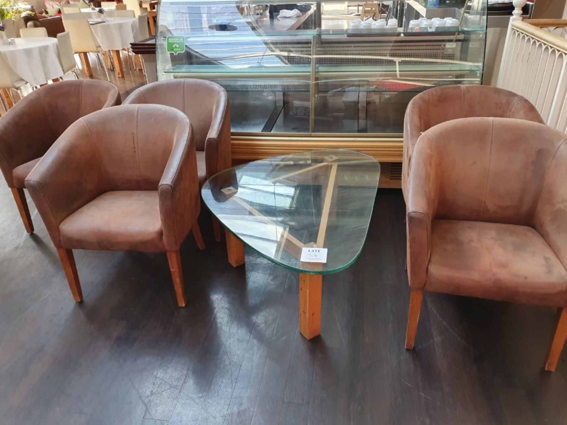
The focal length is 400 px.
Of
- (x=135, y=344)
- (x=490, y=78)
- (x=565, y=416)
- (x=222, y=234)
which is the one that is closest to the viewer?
(x=565, y=416)

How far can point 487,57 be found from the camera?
305 centimetres

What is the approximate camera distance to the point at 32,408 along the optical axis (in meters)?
1.56

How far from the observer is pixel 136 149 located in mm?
2145

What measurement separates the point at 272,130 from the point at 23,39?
13.0 ft

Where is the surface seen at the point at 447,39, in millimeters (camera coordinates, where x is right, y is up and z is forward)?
(1028, 1084, 2527)

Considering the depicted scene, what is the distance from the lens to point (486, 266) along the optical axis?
152 cm

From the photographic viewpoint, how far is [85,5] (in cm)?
859

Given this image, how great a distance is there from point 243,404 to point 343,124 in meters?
1.94

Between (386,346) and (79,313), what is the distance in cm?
149

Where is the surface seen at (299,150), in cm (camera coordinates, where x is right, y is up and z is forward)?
(11, 42, 278)

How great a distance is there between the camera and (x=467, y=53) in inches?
100

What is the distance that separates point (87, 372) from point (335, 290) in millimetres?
1189

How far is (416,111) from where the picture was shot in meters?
2.19

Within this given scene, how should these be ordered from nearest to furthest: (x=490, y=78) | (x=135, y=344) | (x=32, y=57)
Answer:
(x=135, y=344) < (x=490, y=78) < (x=32, y=57)

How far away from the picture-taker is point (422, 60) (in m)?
2.58

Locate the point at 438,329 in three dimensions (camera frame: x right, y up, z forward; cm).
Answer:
(71, -53, 183)

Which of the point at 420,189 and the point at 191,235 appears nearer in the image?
the point at 420,189

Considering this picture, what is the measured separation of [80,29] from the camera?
612 centimetres

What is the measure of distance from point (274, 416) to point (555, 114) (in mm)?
2102

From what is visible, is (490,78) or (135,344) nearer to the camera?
(135,344)

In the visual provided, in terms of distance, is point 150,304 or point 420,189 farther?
point 150,304

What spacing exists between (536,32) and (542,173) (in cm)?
103
